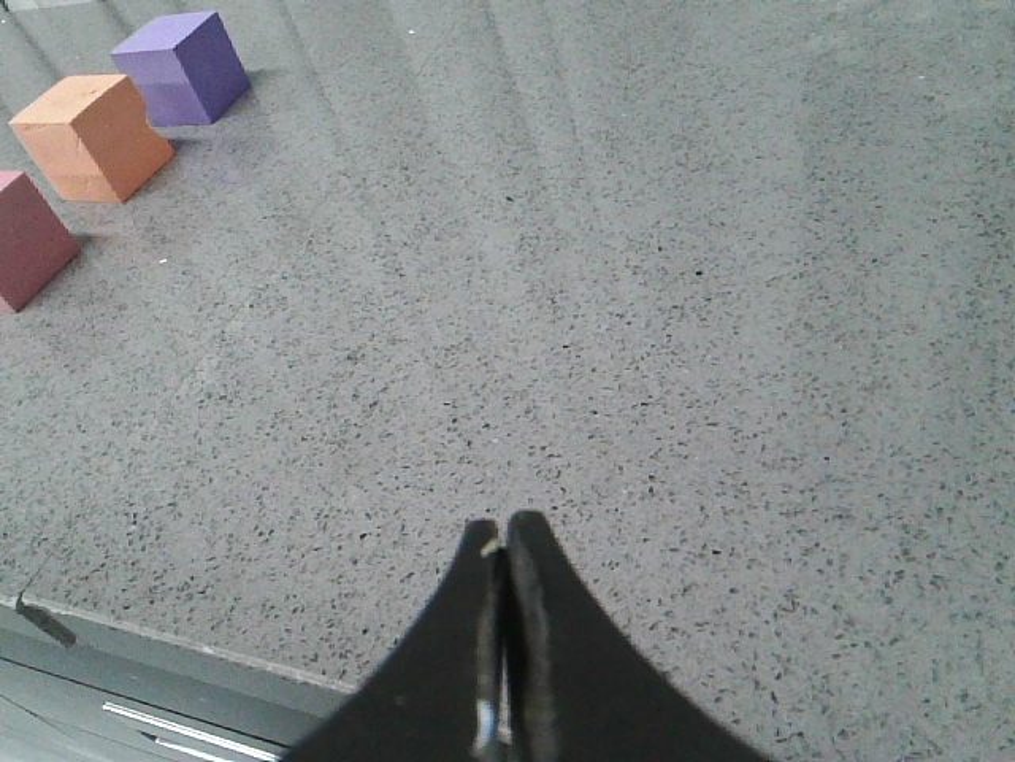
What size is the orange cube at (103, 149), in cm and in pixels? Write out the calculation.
Real span ≈ 8.7 cm
Endpoints: (55, 84), (134, 190)
Span in the image = √((134 - 55)² + (190 - 84)²) = 132 px
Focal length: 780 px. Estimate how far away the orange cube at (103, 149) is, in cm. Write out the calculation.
Depth = focal length × real span / span in the image = 780 × 8.7 / 132 = 51.4 cm
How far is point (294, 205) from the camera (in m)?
0.486
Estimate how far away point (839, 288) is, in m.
0.337
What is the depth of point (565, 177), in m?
0.443
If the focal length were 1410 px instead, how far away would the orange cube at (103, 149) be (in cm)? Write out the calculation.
Depth = focal length × real span / span in the image = 1410 × 8.7 / 132 = 92.9 cm
